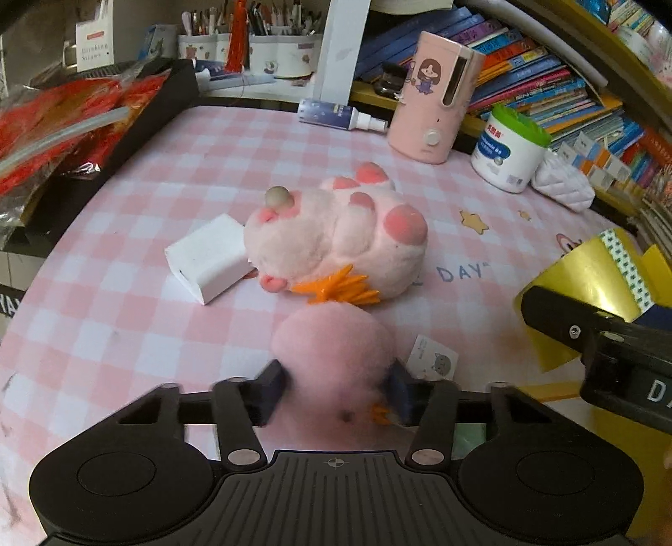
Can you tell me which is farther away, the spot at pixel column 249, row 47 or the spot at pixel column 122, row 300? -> The spot at pixel column 249, row 47.
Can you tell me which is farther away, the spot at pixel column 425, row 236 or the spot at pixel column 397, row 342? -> The spot at pixel column 397, row 342.
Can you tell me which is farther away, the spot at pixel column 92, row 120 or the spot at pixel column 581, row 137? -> The spot at pixel column 581, row 137.
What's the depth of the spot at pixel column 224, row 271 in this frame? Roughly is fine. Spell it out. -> One hundred eighty-four millimetres.
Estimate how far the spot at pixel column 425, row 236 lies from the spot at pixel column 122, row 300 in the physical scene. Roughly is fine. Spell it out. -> One hundred ninety-seven millimetres.
